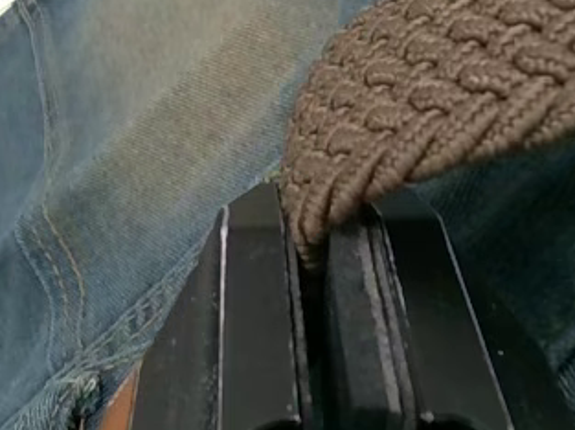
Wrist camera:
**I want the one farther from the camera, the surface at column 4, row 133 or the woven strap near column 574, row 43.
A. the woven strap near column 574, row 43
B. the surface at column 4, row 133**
B. the surface at column 4, row 133

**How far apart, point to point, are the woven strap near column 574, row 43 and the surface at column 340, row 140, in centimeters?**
2.4cm

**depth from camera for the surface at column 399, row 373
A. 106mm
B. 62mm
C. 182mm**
B. 62mm

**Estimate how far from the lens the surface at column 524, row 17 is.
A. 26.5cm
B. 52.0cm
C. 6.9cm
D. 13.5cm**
C. 6.9cm

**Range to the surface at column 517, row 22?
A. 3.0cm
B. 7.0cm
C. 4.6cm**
B. 7.0cm

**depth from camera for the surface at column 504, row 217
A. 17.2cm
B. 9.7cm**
B. 9.7cm

